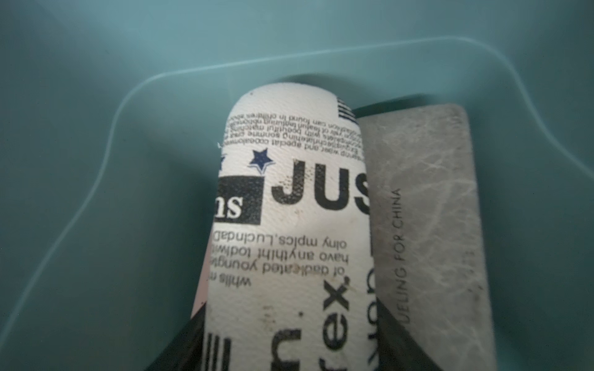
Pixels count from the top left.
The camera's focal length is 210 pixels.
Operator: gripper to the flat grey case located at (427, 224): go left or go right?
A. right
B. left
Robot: A. right
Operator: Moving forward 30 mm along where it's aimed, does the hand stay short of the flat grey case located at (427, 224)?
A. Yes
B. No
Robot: B. No
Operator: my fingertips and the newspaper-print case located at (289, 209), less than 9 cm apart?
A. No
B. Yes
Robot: B. Yes
